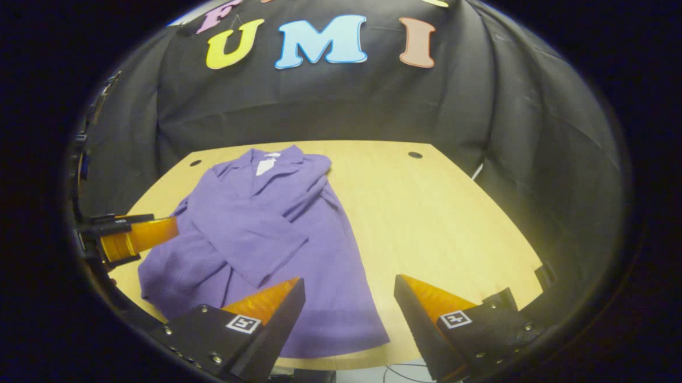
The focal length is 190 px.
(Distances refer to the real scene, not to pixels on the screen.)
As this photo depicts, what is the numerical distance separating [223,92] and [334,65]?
0.480 m

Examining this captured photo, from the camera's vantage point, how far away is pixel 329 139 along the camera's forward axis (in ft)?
2.357

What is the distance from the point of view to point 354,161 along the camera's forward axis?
0.551 m

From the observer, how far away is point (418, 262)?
0.251 metres

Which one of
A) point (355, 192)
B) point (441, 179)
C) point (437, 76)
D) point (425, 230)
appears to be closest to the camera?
point (425, 230)

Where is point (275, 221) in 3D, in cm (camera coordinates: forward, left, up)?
(29.2, 11.0, -5.6)

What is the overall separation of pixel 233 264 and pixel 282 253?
0.080 metres

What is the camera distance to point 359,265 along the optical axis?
249 millimetres

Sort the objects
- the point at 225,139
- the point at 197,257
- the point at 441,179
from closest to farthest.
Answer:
the point at 197,257
the point at 441,179
the point at 225,139

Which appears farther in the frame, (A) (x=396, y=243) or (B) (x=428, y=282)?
(A) (x=396, y=243)

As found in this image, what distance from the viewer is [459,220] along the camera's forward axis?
328 millimetres

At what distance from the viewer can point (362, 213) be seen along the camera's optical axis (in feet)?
1.162

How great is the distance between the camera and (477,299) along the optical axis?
17.5 centimetres

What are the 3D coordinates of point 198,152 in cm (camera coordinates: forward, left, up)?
(66.4, 67.0, 21.3)

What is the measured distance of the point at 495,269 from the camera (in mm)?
212

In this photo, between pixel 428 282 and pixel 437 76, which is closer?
pixel 428 282

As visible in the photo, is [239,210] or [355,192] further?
[355,192]

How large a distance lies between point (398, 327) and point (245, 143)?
2.785 feet

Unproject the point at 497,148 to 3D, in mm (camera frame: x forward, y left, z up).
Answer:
(541, -640, 209)

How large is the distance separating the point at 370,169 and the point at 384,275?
34.6 cm

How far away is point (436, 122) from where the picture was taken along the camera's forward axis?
0.670 meters

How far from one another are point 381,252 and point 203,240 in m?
0.303

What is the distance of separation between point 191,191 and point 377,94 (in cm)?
71.0
